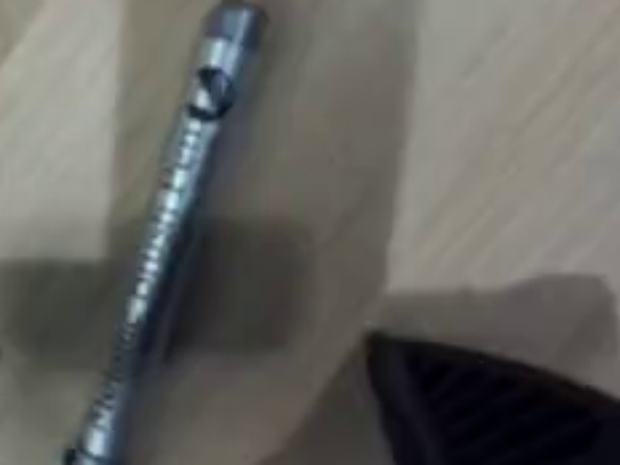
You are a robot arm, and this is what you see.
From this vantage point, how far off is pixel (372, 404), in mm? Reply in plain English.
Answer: Maybe 213 millimetres.
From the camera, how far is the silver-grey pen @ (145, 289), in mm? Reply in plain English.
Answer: The depth is 201 millimetres.
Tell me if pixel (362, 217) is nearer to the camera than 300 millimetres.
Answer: yes
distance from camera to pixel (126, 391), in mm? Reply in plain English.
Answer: About 205 millimetres from the camera.
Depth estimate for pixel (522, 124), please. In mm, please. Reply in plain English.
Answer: The camera is 205 millimetres from pixel (522, 124).
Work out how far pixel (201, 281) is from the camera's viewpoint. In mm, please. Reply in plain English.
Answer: It's 206 millimetres away.
